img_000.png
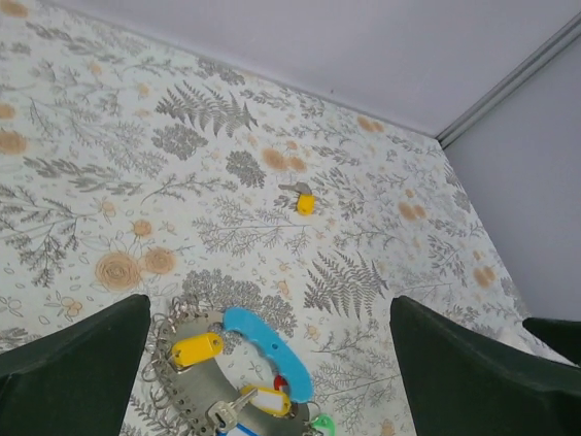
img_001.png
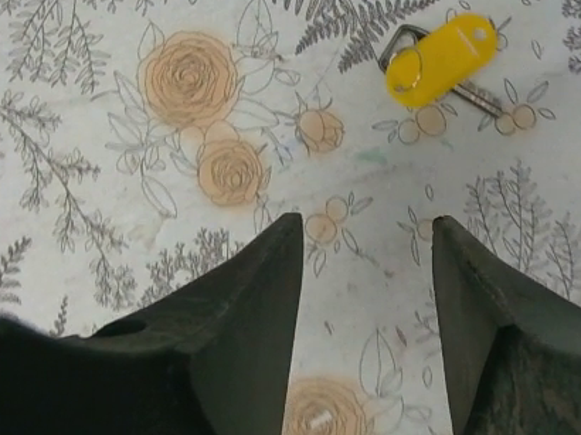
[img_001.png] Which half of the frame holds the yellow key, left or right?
Right
